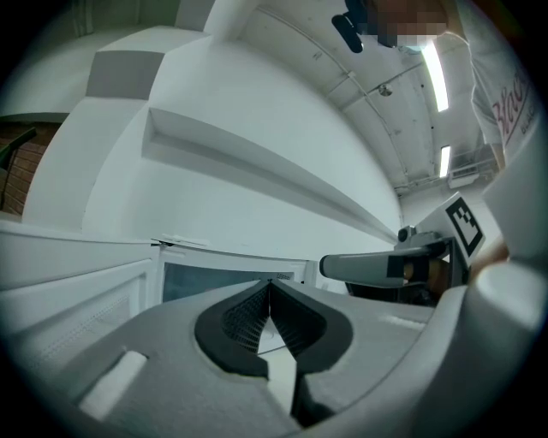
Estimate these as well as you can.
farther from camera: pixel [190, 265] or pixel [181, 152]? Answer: Pixel [181, 152].
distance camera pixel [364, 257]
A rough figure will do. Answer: 10 centimeters.
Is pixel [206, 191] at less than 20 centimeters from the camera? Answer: No.
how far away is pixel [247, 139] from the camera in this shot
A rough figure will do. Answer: 53 centimeters.
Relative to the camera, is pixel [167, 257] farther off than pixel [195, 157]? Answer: No.
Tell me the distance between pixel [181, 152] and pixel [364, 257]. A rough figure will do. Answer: 76 centimeters.
